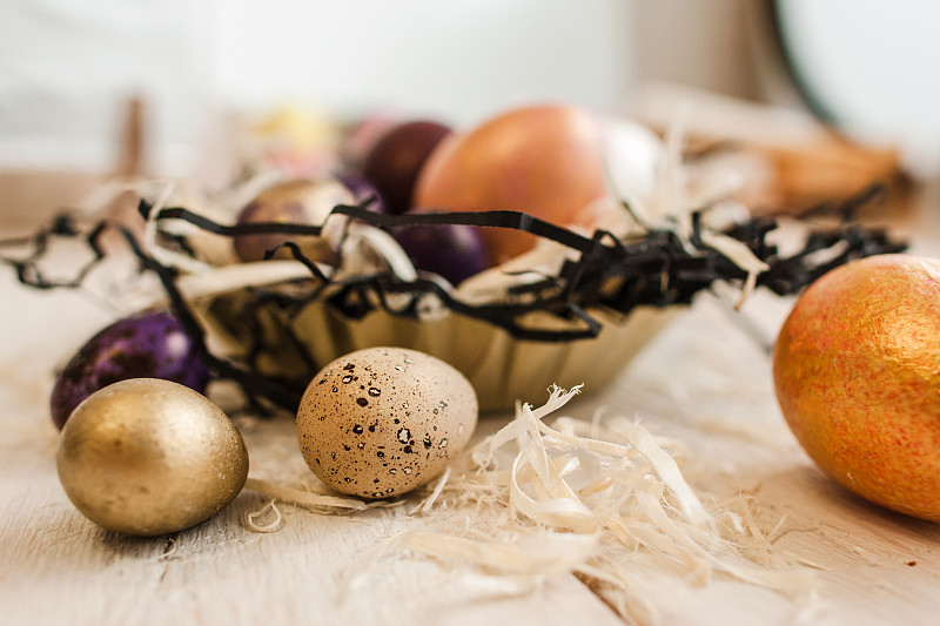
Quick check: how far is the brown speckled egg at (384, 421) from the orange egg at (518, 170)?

The distance is about 10 cm.

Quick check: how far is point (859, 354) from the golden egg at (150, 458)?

The distance is about 12 cm.

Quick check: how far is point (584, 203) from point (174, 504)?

The distance is about 13 cm.

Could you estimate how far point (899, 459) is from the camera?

It's about 16 cm away.

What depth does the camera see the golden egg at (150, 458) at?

15 cm, roughly.

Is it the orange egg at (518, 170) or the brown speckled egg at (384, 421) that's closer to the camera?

The brown speckled egg is nearer.

